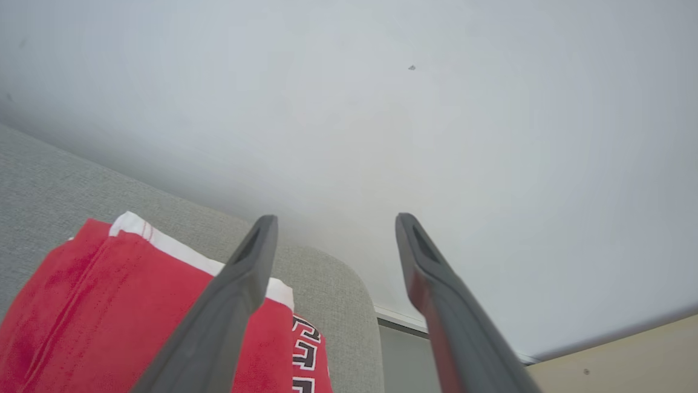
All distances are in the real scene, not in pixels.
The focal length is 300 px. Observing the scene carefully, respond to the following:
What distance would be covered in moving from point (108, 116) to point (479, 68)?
453 millimetres

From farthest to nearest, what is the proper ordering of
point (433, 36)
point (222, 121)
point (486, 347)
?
point (222, 121) > point (433, 36) > point (486, 347)

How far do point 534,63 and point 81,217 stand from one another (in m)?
0.464

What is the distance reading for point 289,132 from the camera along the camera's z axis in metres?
0.384

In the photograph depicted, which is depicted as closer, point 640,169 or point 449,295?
point 449,295

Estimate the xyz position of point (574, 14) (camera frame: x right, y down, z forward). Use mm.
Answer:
(223, -181, 296)

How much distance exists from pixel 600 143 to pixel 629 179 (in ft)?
0.280

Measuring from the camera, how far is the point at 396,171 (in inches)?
16.36

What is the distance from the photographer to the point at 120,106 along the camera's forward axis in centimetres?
36.5

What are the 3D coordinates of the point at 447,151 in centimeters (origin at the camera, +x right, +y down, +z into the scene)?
(13.0, -5.9, 39.7)

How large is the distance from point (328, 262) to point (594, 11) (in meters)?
0.383

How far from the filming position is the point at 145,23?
31.1cm

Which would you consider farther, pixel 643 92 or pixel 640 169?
pixel 640 169

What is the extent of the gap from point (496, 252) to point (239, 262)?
517mm

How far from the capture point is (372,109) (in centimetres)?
36.5

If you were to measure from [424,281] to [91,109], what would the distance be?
46.9cm

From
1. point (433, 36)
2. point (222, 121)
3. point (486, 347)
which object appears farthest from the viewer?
point (222, 121)

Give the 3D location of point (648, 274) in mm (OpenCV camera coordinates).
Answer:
(557, 143, 525)

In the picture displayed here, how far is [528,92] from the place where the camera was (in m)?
0.346

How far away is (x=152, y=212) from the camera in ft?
0.920

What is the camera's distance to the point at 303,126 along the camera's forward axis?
0.379m

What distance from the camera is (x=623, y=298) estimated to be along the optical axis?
576mm
